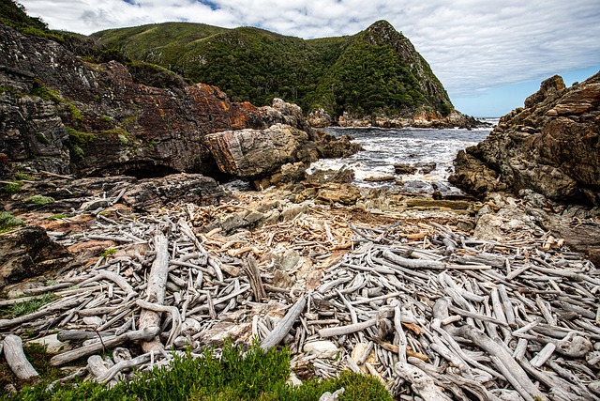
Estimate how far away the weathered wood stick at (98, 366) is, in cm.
320.8
